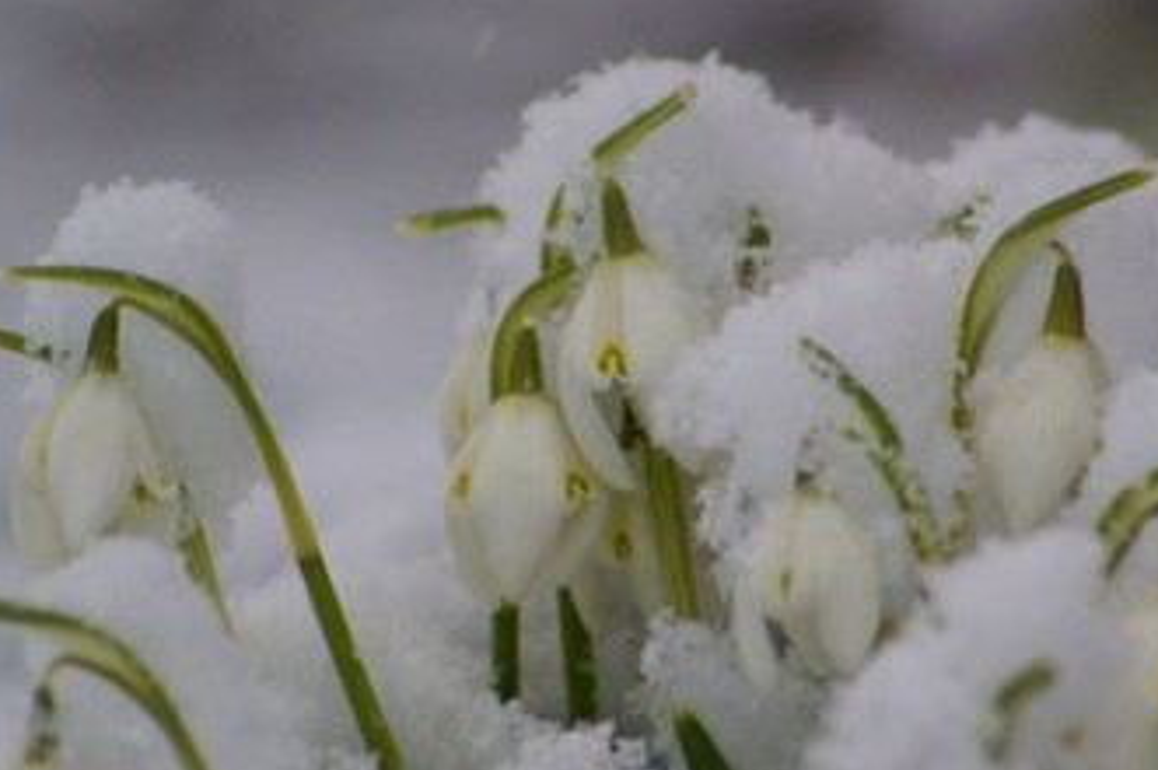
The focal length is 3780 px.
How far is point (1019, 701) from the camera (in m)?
0.248
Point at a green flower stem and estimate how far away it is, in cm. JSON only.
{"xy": [306, 551], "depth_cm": 32.1}
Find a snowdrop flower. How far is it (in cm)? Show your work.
Location: (620, 341)
Opposite edges: (606, 484), (620, 190)
Size in the image = sqrt((620 - 606)^2 + (484 - 190)^2) = 294 px
Physical size: about 2.5 cm
Distance = focal length * physical size / size in the image = 3780 * 2.5 / 294 = 32.1 cm
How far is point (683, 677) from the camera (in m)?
0.331
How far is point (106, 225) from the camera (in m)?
0.334
